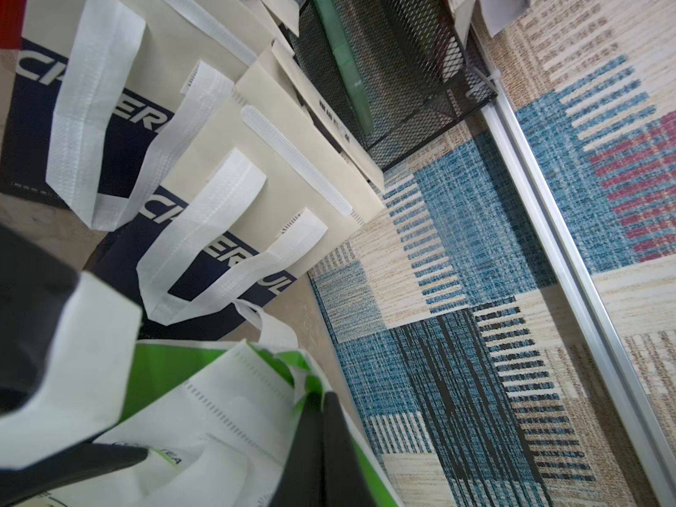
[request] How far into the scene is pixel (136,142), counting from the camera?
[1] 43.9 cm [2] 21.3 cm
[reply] [2]
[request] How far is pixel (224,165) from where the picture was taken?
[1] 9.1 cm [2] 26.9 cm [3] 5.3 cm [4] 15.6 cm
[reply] [4]
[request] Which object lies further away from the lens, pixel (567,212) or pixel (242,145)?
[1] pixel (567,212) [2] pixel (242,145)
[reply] [1]
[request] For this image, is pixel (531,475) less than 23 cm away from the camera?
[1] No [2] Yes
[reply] [1]
